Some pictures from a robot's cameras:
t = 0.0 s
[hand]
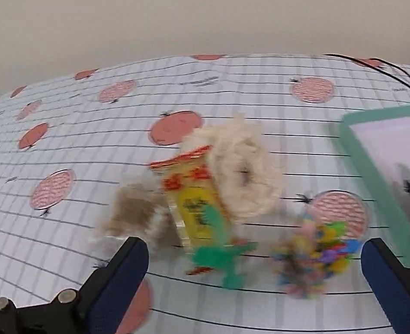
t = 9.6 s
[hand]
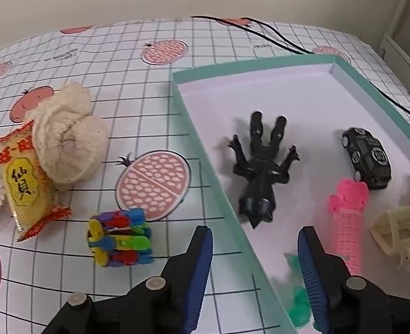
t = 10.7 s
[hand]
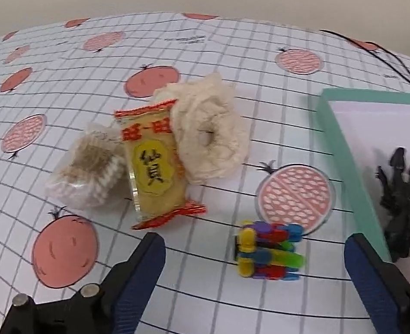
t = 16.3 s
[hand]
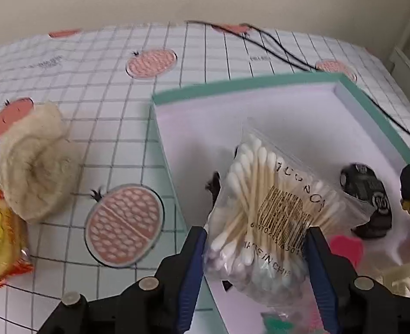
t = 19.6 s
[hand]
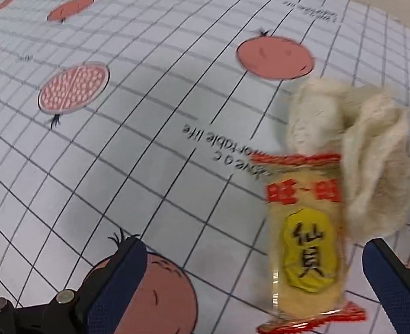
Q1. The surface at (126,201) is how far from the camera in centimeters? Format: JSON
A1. {"estimate_cm": 15.7}

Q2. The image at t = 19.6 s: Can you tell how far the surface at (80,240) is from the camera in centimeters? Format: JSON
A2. {"estimate_cm": 14.6}

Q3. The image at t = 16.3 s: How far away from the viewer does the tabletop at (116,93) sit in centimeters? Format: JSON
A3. {"estimate_cm": 28.3}

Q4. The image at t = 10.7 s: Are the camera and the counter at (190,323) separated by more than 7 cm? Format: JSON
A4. {"estimate": true}

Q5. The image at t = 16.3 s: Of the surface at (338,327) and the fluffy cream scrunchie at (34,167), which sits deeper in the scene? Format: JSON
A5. {"estimate": "fluffy cream scrunchie at (34,167)"}

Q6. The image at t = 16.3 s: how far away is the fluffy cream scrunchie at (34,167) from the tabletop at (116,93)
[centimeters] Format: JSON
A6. {"estimate_cm": 12.8}

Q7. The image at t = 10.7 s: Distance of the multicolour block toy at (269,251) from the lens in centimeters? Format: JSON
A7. {"estimate_cm": 14.6}

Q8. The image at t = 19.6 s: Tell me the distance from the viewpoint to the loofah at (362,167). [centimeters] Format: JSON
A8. {"estimate_cm": 11.1}

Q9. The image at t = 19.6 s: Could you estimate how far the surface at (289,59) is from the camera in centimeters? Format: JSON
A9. {"estimate_cm": 21.0}

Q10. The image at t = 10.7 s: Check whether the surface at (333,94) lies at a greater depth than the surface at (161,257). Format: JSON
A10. {"estimate": true}

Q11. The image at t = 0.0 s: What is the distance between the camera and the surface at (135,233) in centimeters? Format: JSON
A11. {"estimate_cm": 20.2}

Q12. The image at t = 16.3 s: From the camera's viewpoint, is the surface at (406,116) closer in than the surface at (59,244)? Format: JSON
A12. {"estimate": false}

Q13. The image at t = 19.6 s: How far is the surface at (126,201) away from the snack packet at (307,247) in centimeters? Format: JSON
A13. {"estimate_cm": 10.6}

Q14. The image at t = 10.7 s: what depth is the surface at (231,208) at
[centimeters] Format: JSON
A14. {"estimate_cm": 20.3}

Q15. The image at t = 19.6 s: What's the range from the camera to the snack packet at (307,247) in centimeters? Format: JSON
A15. {"estimate_cm": 11.2}

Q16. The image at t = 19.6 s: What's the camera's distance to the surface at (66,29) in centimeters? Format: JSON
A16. {"estimate_cm": 25.5}

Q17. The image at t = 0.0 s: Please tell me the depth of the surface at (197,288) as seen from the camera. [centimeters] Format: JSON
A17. {"estimate_cm": 18.9}

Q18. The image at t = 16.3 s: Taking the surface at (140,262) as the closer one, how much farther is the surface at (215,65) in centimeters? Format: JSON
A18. {"estimate_cm": 14.0}

